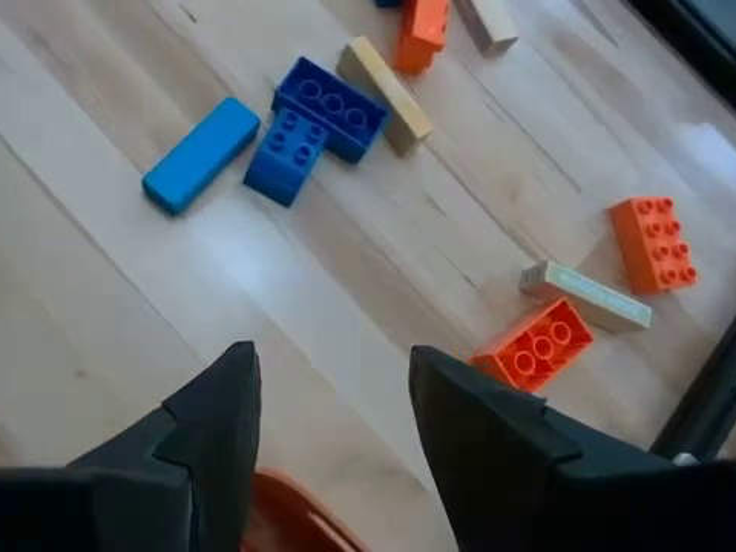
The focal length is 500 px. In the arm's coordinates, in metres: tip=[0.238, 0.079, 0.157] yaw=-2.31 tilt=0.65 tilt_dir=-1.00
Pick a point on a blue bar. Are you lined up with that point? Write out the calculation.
Blue bar: at (201, 154)
Going straight down, the gripper lands at: (255, 393)
Error right in the image ~ -0.035 m
Error up in the image ~ 0.129 m
Image right, in the arm's axes = (cos(yaw), sin(yaw)) = (cos(-2.31), sin(-2.31)) = (-0.674, -0.739)
Image up, in the arm's axes = (-sin(yaw), cos(yaw)) = (0.739, -0.674)
Move = error right * image right + error up * image up = -0.035 * (-0.674, -0.739) + 0.129 * (0.739, -0.674) = (0.119, -0.061) m
New position = tip + move = (0.238, 0.079) + (0.119, -0.061) = (0.357, 0.018) m
Distance to move = sqrt(0.119**2 + (-0.061)**2) = 0.134 m
Lined up (within 0.02 m)? 0.134 >= 0.02, so no
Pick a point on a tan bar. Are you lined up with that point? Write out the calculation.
Tan bar: at (387, 92)
Going straight down, the gripper lands at: (255, 393)
Error right in the image ~ 0.074 m
Error up in the image ~ 0.178 m
Image right, in the arm's axes = (cos(yaw), sin(yaw)) = (cos(-2.31), sin(-2.31)) = (-0.674, -0.739)
Image up, in the arm's axes = (-sin(yaw), cos(yaw)) = (0.739, -0.674)
Move = error right * image right + error up * image up = 0.074 * (-0.674, -0.739) + 0.178 * (0.739, -0.674) = (0.082, -0.175) m
New position = tip + move = (0.238, 0.079) + (0.082, -0.175) = (0.320, -0.096) m
Distance to move = sqrt(0.082**2 + (-0.175)**2) = 0.193 m
Lined up (within 0.02 m)? 0.193 >= 0.02, so no
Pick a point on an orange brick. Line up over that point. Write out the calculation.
Orange brick: at (534, 345)
Going straight down, the gripper lands at: (255, 393)
Error right in the image ~ 0.157 m
Error up in the image ~ 0.027 m
Image right, in the arm's axes = (cos(yaw), sin(yaw)) = (cos(-2.31), sin(-2.31)) = (-0.674, -0.739)
Image up, in the arm's axes = (-sin(yaw), cos(yaw)) = (0.739, -0.674)
Move = error right * image right + error up * image up = 0.157 * (-0.674, -0.739) + 0.027 * (0.739, -0.674) = (-0.086, -0.134) m
New position = tip + move = (0.238, 0.079) + (-0.086, -0.134) = (0.152, -0.055) m
Distance to move = sqrt((-0.086)**2 + (-0.134)**2) = 0.159 m
Already lined up (within 0.02 m)? 0.159 >= 0.02, so no
